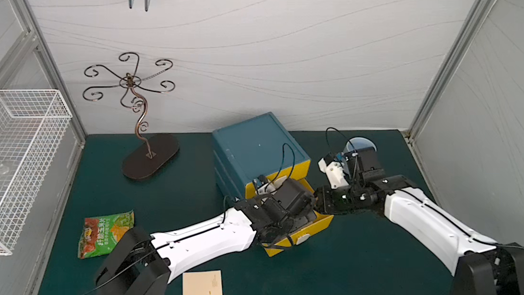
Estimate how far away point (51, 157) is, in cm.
73.8
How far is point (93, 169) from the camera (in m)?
1.130
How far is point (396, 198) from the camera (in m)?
0.613
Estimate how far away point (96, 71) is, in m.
0.927
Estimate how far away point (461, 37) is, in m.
0.977
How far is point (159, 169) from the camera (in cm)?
112.3
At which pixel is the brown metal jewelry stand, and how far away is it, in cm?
(146, 162), 113.0 cm
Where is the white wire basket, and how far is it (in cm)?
(3, 157), 74.8 cm
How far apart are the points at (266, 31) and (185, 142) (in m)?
0.437
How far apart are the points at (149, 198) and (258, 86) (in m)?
0.497
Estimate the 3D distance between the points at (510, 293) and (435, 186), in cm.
76.6
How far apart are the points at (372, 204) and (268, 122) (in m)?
0.402
